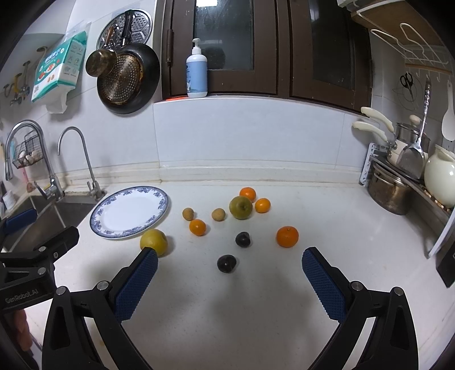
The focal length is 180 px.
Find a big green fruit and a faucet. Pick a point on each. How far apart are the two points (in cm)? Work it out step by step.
Big green fruit: pixel (241, 206), depth ≈ 35.5 cm
Faucet: pixel (95, 191), depth ≈ 44.2 cm
Difference across the image ≈ 45.5 cm
Depth difference = 44.2 - 35.5 = 8.7 cm
Straight-line distance = sqrt(difference across the image^2 + depth difference^2) = sqrt(45.5^2 + 8.7^2) = 46.3 cm
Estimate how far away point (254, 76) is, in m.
0.440
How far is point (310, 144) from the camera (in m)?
0.486
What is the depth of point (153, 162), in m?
0.514
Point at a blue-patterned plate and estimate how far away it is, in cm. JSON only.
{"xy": [127, 212], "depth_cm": 38.2}
